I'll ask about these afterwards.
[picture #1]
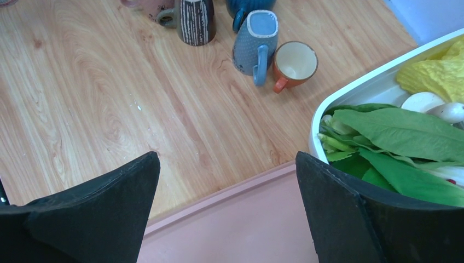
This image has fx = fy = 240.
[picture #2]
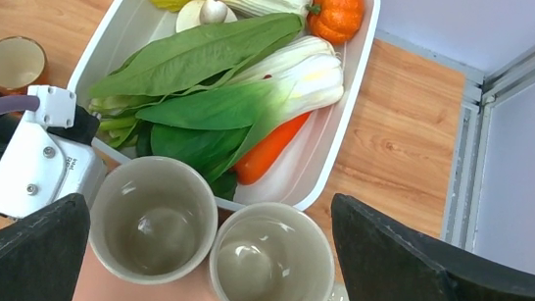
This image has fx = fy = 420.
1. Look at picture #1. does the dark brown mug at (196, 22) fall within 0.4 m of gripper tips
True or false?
true
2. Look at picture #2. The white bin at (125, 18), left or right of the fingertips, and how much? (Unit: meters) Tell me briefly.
0.095 m to the left, more or less.
